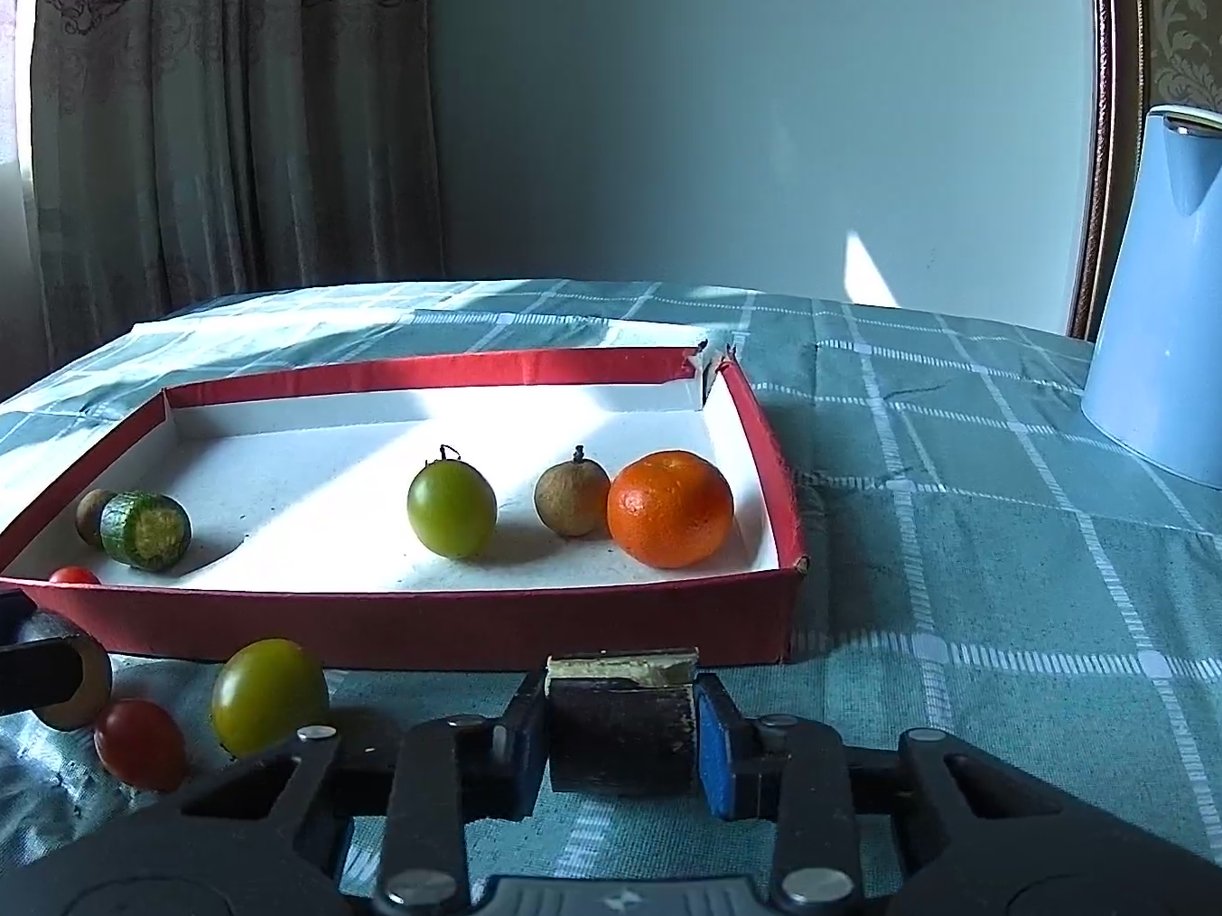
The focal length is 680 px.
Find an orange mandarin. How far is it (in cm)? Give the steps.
Position in the image: (671, 509)
Opposite edges: (606, 509), (733, 509)
Apparent size = 733 - 606 = 127 px
Physical size ~ 4.4 cm
Distance from the camera = focal length * physical size / apparent size = 680 * 4.4 / 127 = 23.6 cm
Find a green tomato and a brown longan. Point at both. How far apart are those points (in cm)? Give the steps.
Green tomato: pixel (452, 509), depth ~ 23.1 cm
Brown longan: pixel (572, 497), depth ~ 24.5 cm
Gap in the image plane ~ 4.1 cm
Depth gap = 24.5 - 23.1 = 1.4 cm
Distance = sqrt(gap in the image plane**2 + depth gap**2) = sqrt(4.1**2 + 1.4**2) = 4.3 cm
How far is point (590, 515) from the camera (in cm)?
24.9
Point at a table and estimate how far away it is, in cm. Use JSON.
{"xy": [1035, 576], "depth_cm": 23.1}
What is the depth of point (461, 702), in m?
0.183
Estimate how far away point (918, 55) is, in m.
0.766
